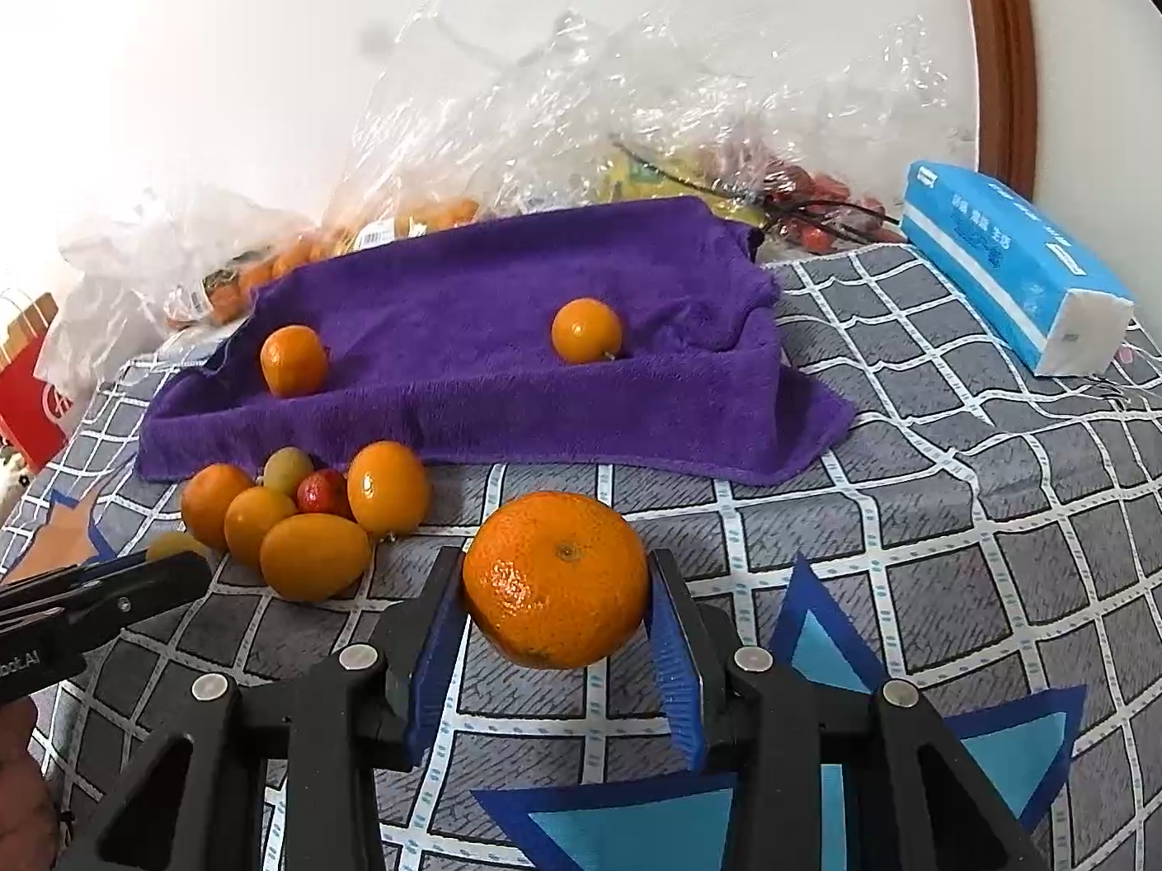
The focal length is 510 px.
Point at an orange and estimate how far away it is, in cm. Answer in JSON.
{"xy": [557, 584], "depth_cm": 9.9}
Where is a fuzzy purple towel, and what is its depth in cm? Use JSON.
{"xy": [433, 327], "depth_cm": 30.2}
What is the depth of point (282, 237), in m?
0.451
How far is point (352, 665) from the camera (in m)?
0.074
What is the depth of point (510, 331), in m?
0.279
